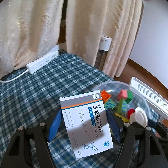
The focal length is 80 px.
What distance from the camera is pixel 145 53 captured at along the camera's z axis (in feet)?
5.534

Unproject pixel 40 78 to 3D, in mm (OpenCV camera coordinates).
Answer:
(-177, -23, 288)

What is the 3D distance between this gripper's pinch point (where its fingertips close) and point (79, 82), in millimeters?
167

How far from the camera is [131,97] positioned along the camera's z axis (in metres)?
0.228

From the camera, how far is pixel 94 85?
0.943ft

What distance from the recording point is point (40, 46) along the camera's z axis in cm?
25.7

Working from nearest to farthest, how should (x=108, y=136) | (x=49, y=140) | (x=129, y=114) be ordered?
(x=49, y=140) < (x=108, y=136) < (x=129, y=114)

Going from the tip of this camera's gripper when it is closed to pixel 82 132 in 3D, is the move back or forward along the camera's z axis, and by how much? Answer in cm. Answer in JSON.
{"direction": "back", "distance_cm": 3.3}

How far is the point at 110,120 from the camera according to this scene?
92mm

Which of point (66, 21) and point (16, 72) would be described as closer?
point (16, 72)

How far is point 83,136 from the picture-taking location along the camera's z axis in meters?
0.094

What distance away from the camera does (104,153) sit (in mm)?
132

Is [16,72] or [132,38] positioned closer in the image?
[16,72]

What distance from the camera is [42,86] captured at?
259 mm

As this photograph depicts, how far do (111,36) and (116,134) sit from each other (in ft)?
2.679

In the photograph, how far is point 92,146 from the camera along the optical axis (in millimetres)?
89

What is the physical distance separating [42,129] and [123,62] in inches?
56.91

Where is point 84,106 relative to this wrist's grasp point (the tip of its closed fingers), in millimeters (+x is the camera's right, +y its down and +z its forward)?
(0, -8, -20)

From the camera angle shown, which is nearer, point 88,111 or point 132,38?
point 88,111

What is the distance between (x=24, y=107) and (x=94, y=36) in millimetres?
487

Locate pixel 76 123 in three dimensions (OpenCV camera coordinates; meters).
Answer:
(-0.010, 0.055, 0.100)

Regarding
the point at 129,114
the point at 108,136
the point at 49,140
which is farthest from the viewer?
the point at 129,114

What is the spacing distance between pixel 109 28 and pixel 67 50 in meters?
0.489

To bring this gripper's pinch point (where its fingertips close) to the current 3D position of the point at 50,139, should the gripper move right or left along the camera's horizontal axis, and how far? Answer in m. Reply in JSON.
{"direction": "left", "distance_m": 0.034}

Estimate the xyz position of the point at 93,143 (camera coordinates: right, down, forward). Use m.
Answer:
(0.014, 0.086, 0.091)

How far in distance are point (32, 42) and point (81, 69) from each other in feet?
0.928

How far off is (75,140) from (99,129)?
0.038m
